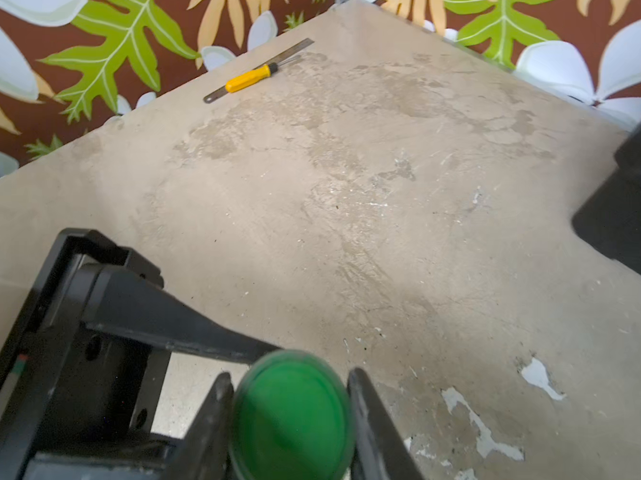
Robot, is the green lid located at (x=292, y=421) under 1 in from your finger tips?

Yes.

